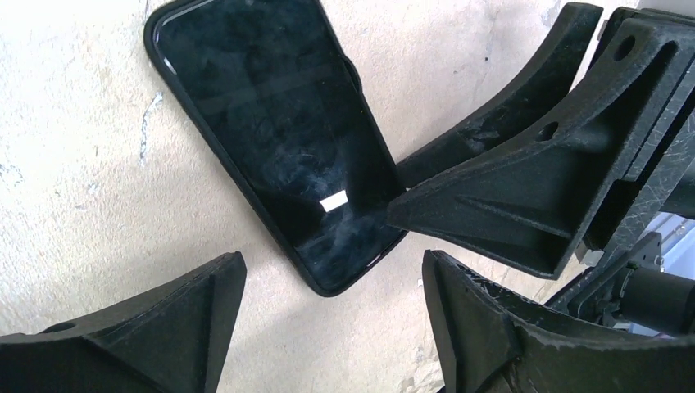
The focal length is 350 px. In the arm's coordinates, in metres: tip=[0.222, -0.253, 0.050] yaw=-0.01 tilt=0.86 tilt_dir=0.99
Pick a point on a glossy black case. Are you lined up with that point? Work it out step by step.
Glossy black case: at (157, 16)
Spot straight below the gripper: (302, 243)
Offset right in the image ≈ -0.059 m
Offset up in the image ≈ 0.094 m
Image right, in the arm's axes = (cos(yaw), sin(yaw)) = (cos(-0.01), sin(-0.01)) = (1.000, -0.010)
Image up, in the arm's axes = (-sin(yaw), cos(yaw)) = (0.010, 1.000)
Move = offset right × image right + offset up × image up = -0.059 × (1.000, -0.010) + 0.094 × (0.010, 1.000) = (-0.058, 0.095) m
Target = tip + move = (0.222, -0.253) + (-0.058, 0.095) = (0.164, -0.158) m
Length of the move = √((-0.058)² + 0.095²) = 0.111 m
Lined up (within 0.02 m)? 0.111 ≥ 0.02, so no
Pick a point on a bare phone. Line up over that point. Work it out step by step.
Bare phone: at (256, 70)
Spot straight below the gripper: (302, 243)
Offset right in the image ≈ -0.023 m
Offset up in the image ≈ 0.079 m
Image right, in the arm's axes = (cos(yaw), sin(yaw)) = (cos(-0.01), sin(-0.01)) = (1.000, -0.010)
Image up, in the arm's axes = (-sin(yaw), cos(yaw)) = (0.010, 1.000)
Move = offset right × image right + offset up × image up = -0.023 × (1.000, -0.010) + 0.079 × (0.010, 1.000) = (-0.022, 0.079) m
Target = tip + move = (0.222, -0.253) + (-0.022, 0.079) = (0.200, -0.174) m
Length of the move = √((-0.022)² + 0.079²) = 0.082 m
Lined up before the move (within 0.02 m)? 0.082 ≥ 0.02, so no
